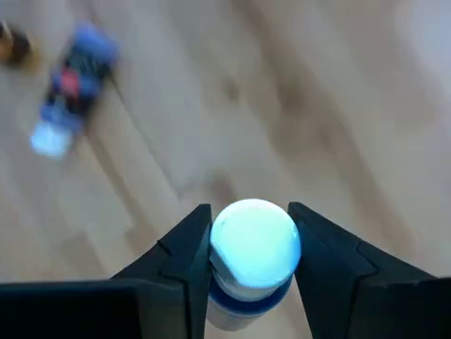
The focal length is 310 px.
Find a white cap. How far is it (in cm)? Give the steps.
Location: (53, 137)
Endpoints: (33, 134), (69, 146)
Apparent span = √((69 − 33)² + (146 − 134)²) = 38 px
Physical span ≈ 2.8 cm
Depth = focal length × physical span / apparent span = 310 × 2.8 / 38 = 22.8 cm
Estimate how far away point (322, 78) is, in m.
0.24
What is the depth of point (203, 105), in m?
0.25
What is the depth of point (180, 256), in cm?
6.8
